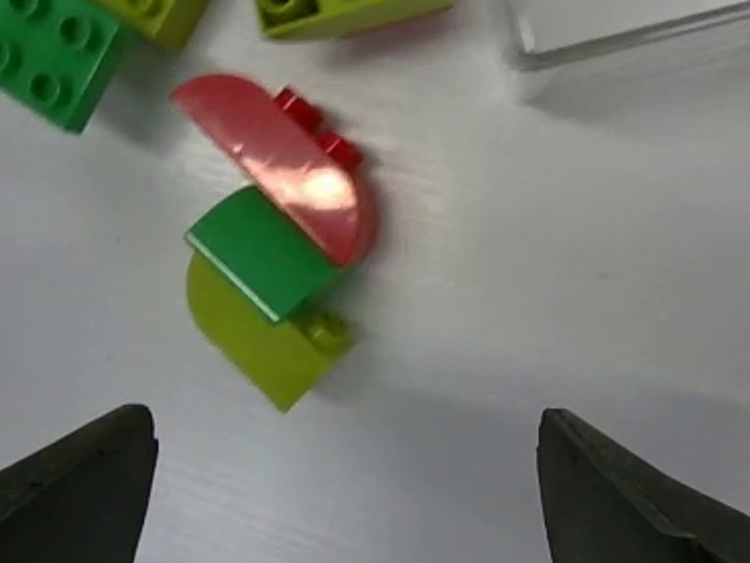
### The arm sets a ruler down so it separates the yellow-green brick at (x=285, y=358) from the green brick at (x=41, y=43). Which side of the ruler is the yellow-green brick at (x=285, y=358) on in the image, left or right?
right

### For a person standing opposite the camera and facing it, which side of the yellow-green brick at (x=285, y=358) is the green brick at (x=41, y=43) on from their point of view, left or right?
right

